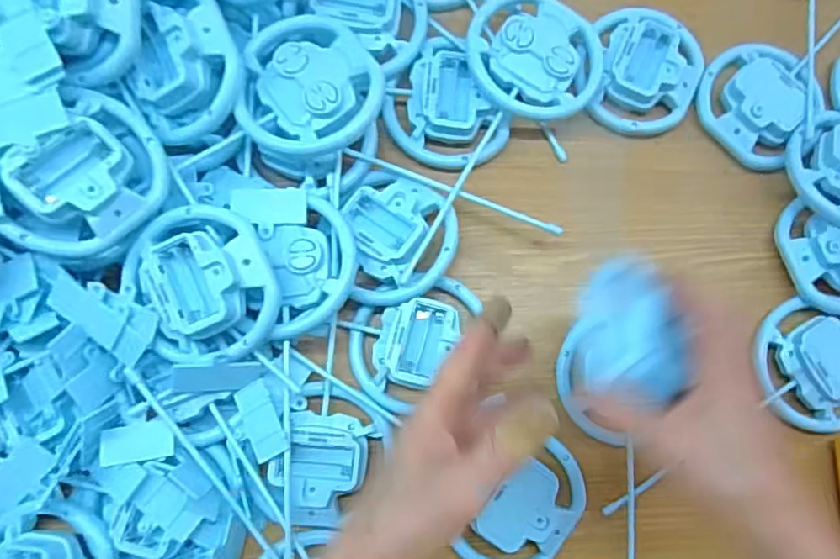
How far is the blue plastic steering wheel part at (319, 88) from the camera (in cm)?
41.6
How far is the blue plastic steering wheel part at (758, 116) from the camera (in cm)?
47.2
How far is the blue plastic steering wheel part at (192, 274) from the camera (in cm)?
38.7
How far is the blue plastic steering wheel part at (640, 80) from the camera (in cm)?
47.2
